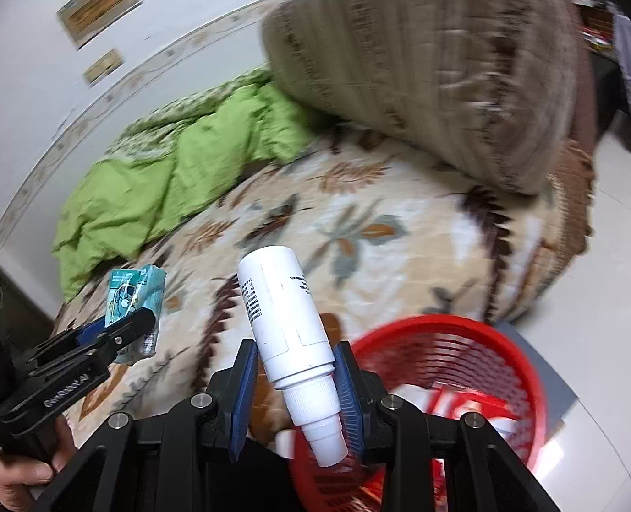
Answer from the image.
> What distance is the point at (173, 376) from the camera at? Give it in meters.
0.321 m
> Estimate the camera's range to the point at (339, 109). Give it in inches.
24.7 in
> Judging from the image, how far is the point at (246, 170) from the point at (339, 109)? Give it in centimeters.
33.9 cm
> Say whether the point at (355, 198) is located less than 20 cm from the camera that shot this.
No
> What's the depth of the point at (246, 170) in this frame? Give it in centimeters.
80.6 cm
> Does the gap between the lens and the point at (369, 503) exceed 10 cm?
Yes
